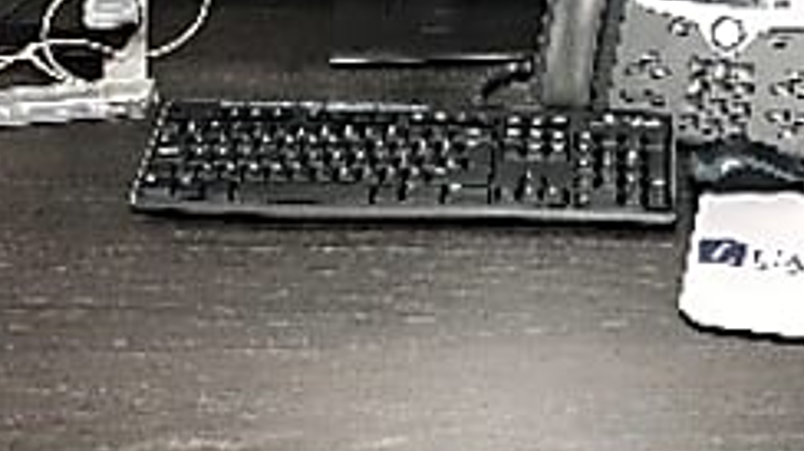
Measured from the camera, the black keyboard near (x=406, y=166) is 223 centimetres away.
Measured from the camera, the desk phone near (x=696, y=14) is 225 centimetres away.
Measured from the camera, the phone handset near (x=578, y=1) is 233 centimetres away.
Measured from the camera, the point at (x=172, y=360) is 204 centimetres away.
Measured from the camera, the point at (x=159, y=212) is 220 centimetres away.
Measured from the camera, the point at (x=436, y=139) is 225 centimetres away.
